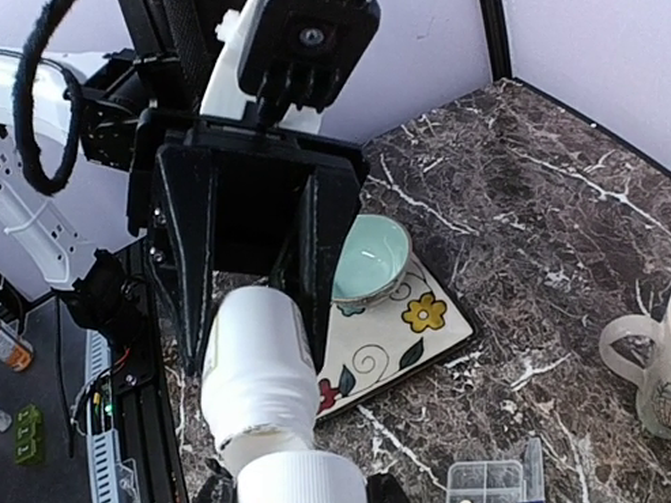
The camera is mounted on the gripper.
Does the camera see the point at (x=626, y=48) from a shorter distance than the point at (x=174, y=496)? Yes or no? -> No.
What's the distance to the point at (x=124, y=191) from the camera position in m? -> About 0.716 m.
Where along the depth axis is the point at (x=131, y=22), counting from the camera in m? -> About 0.222 m.
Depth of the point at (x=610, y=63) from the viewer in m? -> About 0.560 m.
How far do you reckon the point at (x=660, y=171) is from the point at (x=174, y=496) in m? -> About 0.723 m.
